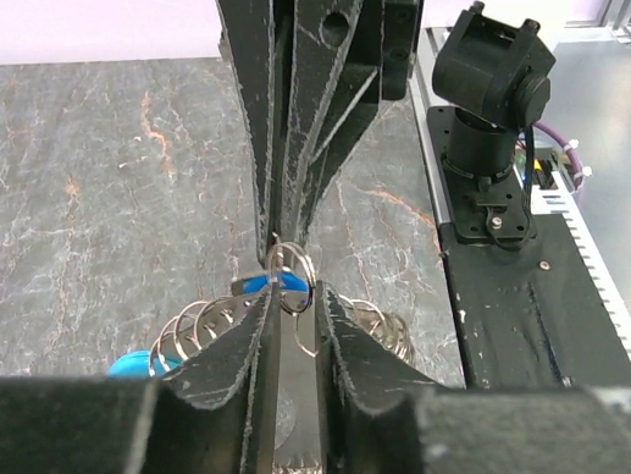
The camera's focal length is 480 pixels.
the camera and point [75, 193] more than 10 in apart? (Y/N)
Y

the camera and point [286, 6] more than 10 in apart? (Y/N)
N

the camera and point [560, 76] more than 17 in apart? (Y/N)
Y

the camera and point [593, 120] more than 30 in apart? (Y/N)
N

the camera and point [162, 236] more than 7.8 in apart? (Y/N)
Y

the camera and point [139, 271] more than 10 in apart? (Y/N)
Y

